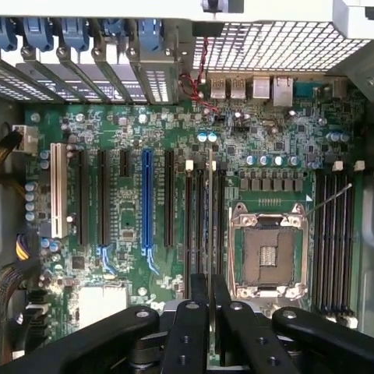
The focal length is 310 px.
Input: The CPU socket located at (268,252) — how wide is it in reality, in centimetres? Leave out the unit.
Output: 7.7
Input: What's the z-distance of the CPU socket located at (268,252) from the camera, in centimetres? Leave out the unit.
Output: 29.4
